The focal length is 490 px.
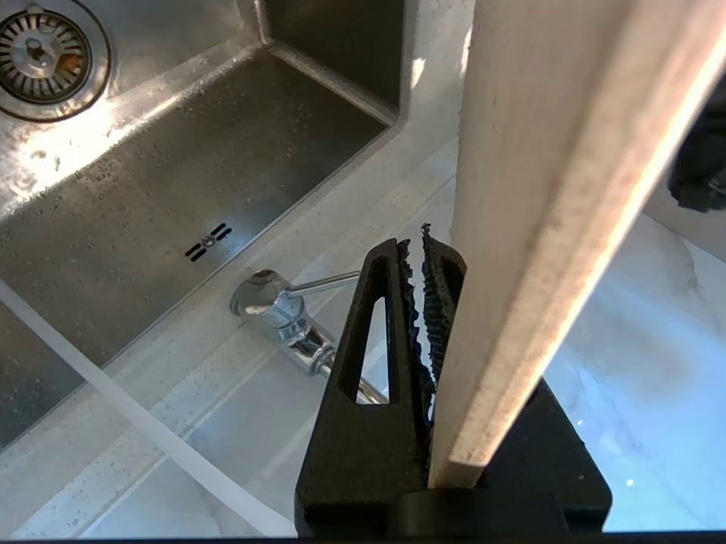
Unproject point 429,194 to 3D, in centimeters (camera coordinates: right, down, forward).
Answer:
(8.6, -10.1, 63.5)

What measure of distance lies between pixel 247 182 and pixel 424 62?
0.734 feet

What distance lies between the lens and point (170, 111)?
55.1 cm

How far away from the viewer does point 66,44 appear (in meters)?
0.446

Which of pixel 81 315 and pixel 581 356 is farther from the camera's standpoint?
pixel 581 356

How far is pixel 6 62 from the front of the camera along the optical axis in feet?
1.370

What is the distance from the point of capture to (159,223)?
490mm

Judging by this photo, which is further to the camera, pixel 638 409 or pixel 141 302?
pixel 638 409

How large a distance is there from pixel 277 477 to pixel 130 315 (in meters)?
0.207

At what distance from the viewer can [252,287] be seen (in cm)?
44.4

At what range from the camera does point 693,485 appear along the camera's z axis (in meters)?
0.468

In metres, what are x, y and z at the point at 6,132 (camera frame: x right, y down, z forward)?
(-0.327, -0.128, 0.446)

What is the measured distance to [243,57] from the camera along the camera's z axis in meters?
0.588

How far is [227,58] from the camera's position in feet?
1.894

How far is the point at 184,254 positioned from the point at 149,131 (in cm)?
16.4

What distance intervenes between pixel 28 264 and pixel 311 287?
0.914 feet

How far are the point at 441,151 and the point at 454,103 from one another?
6.6 centimetres

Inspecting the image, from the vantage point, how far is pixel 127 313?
0.447 m

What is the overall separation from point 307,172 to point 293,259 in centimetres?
9.5

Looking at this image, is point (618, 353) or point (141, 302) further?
point (618, 353)

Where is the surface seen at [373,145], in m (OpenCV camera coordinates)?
(0.011, -0.141, 0.544)
